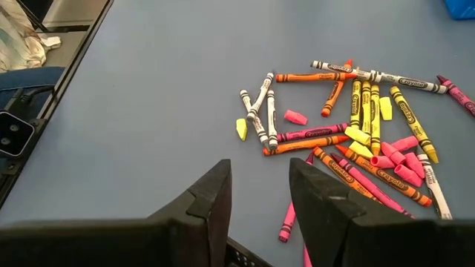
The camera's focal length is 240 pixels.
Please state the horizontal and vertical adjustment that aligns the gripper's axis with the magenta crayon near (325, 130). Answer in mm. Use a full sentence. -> To center the magenta crayon near (325, 130) on the tool axis, the gripper moves 85 millimetres right and 33 millimetres down.
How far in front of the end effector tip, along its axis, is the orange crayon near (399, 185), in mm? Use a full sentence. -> Along the tool axis, the orange crayon near (399, 185) sits beyond the tool tip by 95 millimetres.
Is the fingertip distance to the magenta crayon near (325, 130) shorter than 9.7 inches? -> yes
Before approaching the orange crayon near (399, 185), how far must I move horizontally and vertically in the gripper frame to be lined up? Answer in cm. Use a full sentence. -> The in-plane displacement from the gripper axis to the orange crayon near (399, 185) amounts to 14.1 centimetres right and 6.9 centimetres down.
